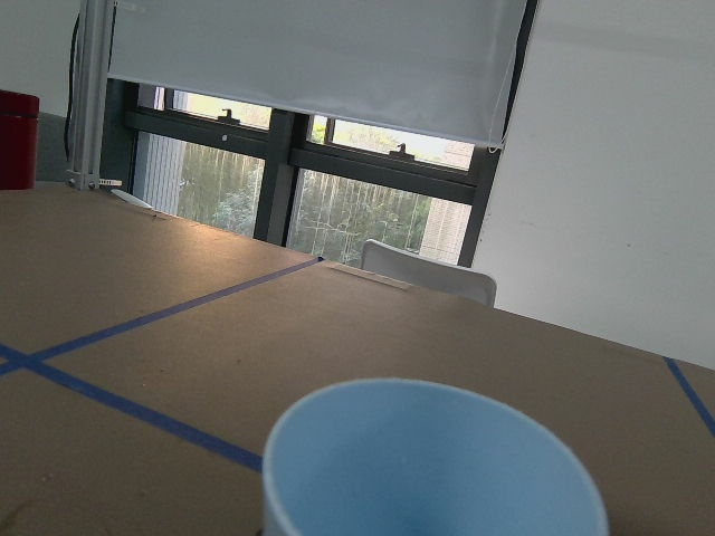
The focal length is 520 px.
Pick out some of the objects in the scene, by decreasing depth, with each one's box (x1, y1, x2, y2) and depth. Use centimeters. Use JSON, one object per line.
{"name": "window", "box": [287, 170, 469, 266], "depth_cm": 220.3}
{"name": "white roller blind", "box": [111, 0, 526, 146], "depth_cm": 182.9}
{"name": "white chair", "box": [361, 240, 496, 307], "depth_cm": 122.9}
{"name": "red container", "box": [0, 90, 39, 190], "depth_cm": 71.3}

